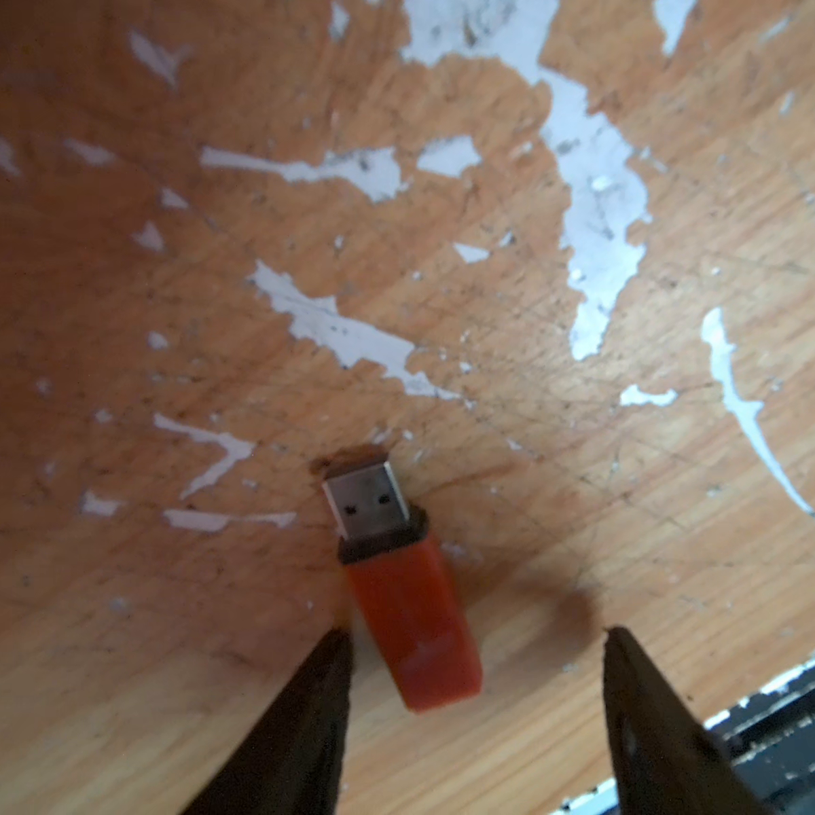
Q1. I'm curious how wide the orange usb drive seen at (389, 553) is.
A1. My estimate is 18mm.

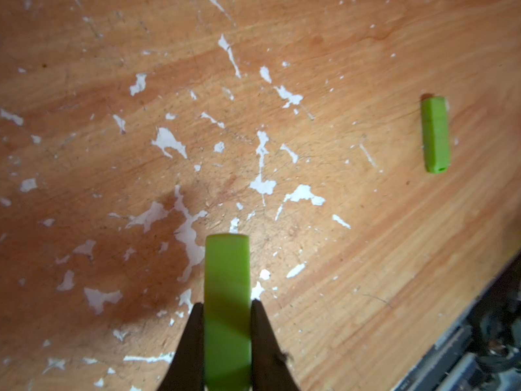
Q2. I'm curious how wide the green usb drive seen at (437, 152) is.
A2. My estimate is 21mm.

